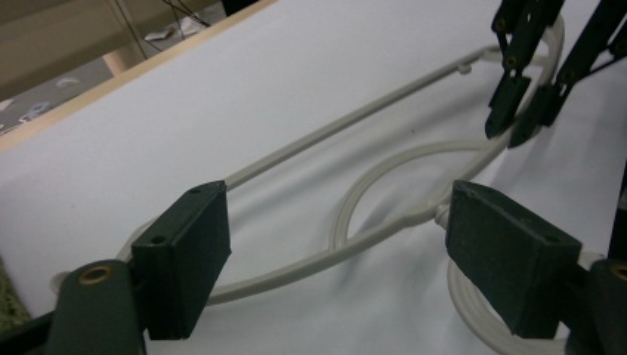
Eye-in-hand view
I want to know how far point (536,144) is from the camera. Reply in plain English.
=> The distance between the camera and point (536,144) comes out to 24.4 centimeters.
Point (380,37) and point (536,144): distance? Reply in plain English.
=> Measured in 3D, the distance from point (380,37) to point (536,144) is 23.6 centimeters.
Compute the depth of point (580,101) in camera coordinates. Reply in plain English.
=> The distance between the camera and point (580,101) comes out to 27.2 centimeters.
